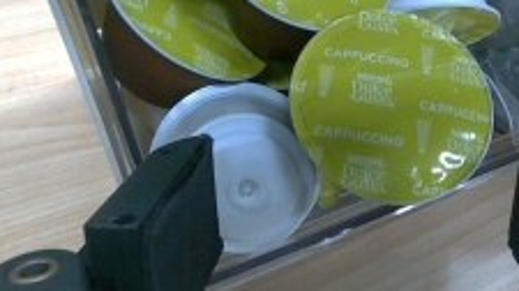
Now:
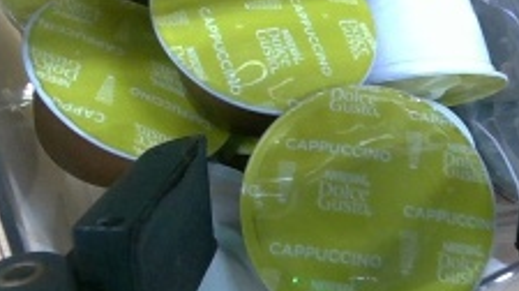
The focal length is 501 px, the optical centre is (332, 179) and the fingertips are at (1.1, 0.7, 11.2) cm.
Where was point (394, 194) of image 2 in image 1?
[412, 91]
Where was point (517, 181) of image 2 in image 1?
[511, 119]
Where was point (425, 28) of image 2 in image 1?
out of view
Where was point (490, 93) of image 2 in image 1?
[485, 35]
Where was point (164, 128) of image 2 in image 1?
[217, 51]
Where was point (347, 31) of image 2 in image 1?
out of view
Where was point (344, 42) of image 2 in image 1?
out of view
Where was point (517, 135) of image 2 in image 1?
[509, 76]
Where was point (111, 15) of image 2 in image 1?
out of view
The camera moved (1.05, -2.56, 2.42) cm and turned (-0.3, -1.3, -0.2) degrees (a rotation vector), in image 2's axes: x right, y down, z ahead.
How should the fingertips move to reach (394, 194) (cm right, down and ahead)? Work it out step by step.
Same point in image 1: (412, 91)
Lens distortion: small
Without the rotation = (412, 91) rotated by (0.3, 1.3, 0.2) degrees = (424, 88)
Parallax in y = 88 - 194 = -106 px
Pixels from centre = 88 - 179 = -91 px
Depth = (focal length * move down - pixels from centre * move ahead) / parallax = (501 * (-2.56) - (-91) * 2.42) / (-106) = (-1282.56 - (-220.22)) / (-106) = -1062.34 / (-106) = 10.0 cm
Right of the camera = (x - centre x) * depth / focal length = (394 - 332) * 10.0 / 501 = 1.2 cm
Down from the camera = (y - centre y) * depth / focal length = (194 - 179) * 10.0 / 501 = 0.3 cm
From the fingertips = (right, down, depth) - fingertips = (1.2, 0.3, 10.0) - (1.1, 0.7, 11.2) = (0.1, -0.4, -1.2) cm
Between the fingers? yes
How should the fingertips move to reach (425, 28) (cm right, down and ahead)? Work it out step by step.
Same point in image 1: out of view, so can't triangulate
Depth by eye: about 12.6 cm
Right of the camera = (x - centre x) * depth / focal length = (425 - 332) * 12.6 / 501 = 2.3 cm
Down from the camera = (y - centre y) * depth / focal length = (28 - 179) * 12.6 / 501 = -3.8 cm
From the fingertips = (right, down, depth) - fingertips = (2.3, -3.8, 12.6) - (1.1, 0.7, 11.2) = (1.2, -4.5, 1.4) cm
Between the fingers? no
